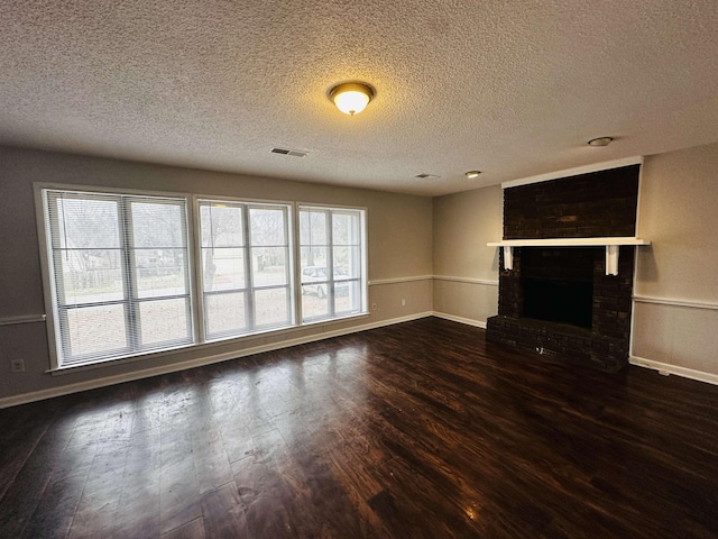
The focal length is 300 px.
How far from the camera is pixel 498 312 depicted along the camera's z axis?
493 cm

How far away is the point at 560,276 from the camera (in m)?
4.34

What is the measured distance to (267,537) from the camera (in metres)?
1.54

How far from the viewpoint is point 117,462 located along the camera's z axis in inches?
84.0

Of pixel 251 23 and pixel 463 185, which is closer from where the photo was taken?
pixel 251 23

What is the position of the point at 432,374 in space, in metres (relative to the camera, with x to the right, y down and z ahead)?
(0.86, 1.23, 3.46)

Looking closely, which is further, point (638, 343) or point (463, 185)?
point (463, 185)

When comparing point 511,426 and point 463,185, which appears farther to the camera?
point 463,185

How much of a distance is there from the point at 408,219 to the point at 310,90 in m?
4.15

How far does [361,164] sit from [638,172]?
3313 millimetres

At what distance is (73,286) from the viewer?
3.21m

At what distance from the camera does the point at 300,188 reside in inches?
180

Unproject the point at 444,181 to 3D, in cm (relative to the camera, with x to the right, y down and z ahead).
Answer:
(138, -141, 474)

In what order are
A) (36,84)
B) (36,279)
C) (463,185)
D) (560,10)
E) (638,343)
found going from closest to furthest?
(560,10) → (36,84) → (36,279) → (638,343) → (463,185)

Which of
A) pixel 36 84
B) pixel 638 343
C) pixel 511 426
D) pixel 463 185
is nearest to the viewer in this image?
pixel 36 84

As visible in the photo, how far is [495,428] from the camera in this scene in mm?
2424

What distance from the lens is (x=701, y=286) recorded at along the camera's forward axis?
10.5 ft

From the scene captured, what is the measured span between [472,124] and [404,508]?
2.84 metres

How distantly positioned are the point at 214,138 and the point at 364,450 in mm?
2984

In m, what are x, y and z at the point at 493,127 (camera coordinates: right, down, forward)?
(1.18, -1.25, 2.60)

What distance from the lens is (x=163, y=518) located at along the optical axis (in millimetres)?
1667

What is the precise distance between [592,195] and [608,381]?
2291mm

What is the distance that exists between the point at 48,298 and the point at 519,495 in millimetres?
4506
